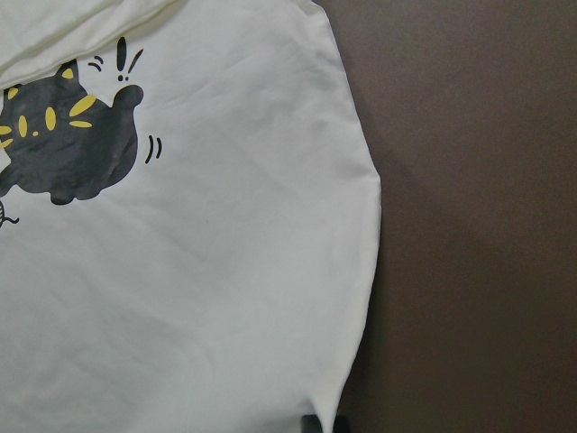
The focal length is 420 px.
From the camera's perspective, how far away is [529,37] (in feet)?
0.848

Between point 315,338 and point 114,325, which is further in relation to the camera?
point 114,325

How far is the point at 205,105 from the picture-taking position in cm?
30.9

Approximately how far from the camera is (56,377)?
325 millimetres

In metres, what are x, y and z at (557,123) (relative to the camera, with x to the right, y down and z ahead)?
(0.162, -0.056, 0.252)

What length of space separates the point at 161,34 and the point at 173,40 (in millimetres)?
12

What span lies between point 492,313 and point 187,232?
8.36 inches

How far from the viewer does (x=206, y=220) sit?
305 millimetres

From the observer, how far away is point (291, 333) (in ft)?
0.913

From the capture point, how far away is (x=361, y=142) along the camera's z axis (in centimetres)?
28.0

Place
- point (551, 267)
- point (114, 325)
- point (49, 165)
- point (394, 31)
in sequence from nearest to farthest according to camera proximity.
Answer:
point (551, 267), point (394, 31), point (114, 325), point (49, 165)

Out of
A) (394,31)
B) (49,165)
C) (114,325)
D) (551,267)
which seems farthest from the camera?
(49,165)

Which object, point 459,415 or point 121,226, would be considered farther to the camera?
point 121,226

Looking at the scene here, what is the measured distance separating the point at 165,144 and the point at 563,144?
0.876 ft

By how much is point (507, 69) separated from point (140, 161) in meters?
0.263

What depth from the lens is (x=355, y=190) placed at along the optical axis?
0.279 m

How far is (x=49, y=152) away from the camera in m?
0.344

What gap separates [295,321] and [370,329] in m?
0.050

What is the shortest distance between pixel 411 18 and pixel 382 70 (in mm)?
39

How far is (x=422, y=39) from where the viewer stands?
0.903 feet

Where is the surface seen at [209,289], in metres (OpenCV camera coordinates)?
(-0.058, 0.053, 0.301)

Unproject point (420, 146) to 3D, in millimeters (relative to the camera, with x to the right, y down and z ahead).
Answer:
(85, -45, 272)
